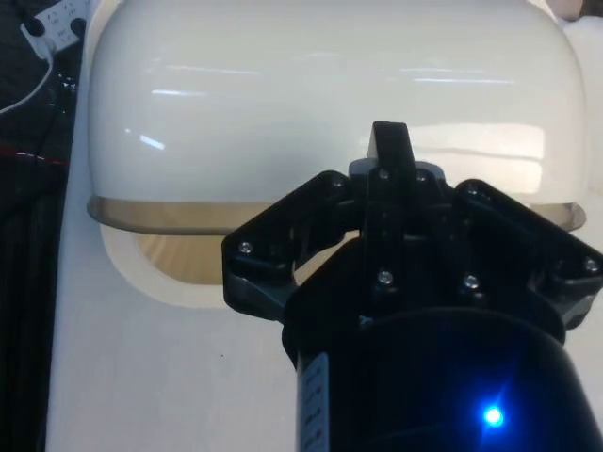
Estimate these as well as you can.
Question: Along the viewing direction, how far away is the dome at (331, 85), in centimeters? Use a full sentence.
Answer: From the lens, the dome at (331, 85) is about 31.5 centimeters away.

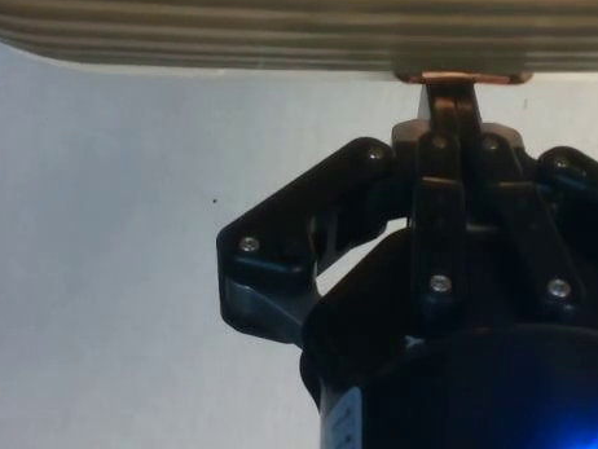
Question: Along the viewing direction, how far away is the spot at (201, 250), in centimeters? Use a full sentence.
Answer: From the lens, the spot at (201, 250) is about 46.7 centimeters away.

